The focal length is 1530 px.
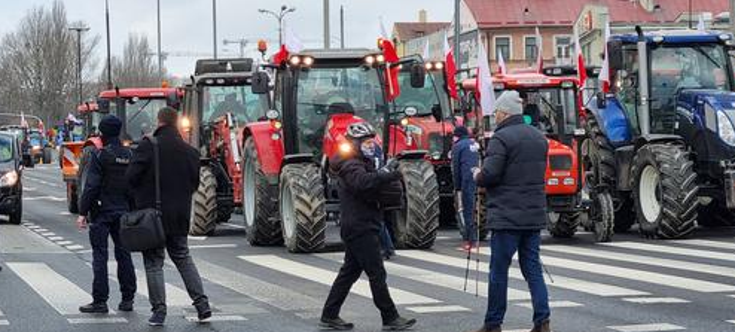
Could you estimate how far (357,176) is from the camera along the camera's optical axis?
12005 millimetres

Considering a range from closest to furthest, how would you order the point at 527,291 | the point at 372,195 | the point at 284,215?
the point at 372,195 < the point at 527,291 < the point at 284,215

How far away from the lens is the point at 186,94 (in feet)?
89.3

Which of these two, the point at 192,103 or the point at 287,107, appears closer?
the point at 287,107

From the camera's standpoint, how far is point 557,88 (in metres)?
23.2

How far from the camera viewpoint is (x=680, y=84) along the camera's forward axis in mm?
22161

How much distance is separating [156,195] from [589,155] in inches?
480

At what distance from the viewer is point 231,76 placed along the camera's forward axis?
26.2m

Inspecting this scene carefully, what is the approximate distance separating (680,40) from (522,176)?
11366 millimetres

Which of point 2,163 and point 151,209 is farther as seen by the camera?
point 2,163

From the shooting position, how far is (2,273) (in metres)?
17.6

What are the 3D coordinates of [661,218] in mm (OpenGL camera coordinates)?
(4020, -713, -20849)

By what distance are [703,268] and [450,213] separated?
10.4 metres

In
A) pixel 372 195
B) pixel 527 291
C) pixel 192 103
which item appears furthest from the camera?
pixel 192 103

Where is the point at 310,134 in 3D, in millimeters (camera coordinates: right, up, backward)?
(-800, 437, -21357)

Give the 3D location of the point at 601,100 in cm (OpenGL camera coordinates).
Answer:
(345, 97, -2246)

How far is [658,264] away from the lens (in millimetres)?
17256

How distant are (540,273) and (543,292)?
0.23 metres

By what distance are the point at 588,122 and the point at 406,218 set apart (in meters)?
5.03

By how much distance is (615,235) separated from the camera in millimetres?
23030

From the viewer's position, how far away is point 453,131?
2307cm

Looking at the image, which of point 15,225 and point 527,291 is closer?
point 527,291

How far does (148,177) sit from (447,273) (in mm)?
5024
